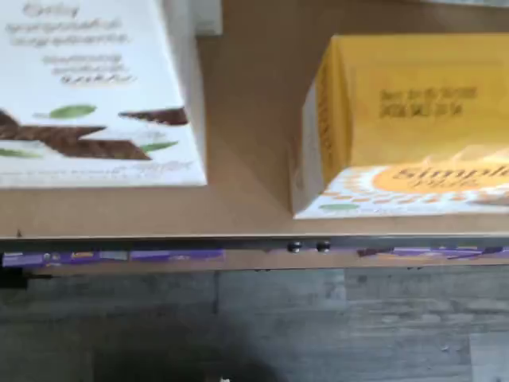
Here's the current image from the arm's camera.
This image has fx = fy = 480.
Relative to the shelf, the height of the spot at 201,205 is 0 centimeters.
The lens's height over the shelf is 28 centimeters.
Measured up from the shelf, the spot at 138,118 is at 12 centimeters.
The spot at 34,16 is 19 centimeters above the shelf.
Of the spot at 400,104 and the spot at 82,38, the spot at 400,104 is lower.
